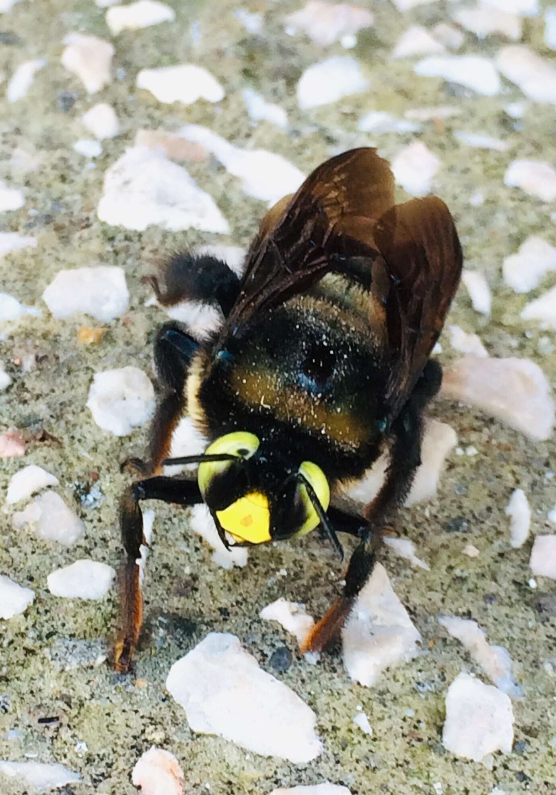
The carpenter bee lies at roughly 6.0 cm from the camera.
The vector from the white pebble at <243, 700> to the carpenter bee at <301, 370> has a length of 1.6 cm.
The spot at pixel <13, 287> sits 8.0 cm from the camera.
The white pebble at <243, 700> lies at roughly 6.4 cm from the camera.
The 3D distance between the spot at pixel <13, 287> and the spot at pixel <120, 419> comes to 1.2 cm.
